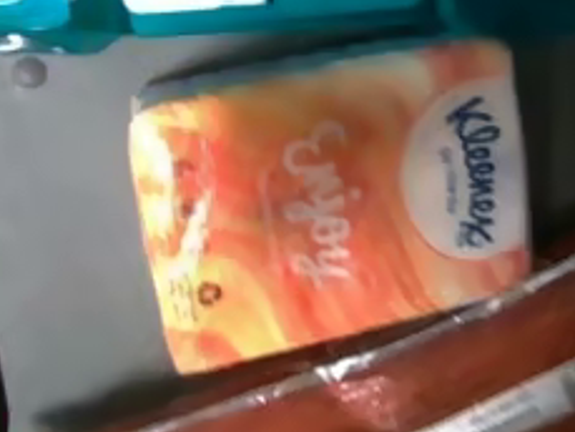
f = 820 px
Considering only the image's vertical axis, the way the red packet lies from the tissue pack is down.
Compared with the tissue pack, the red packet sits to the right in the photo.
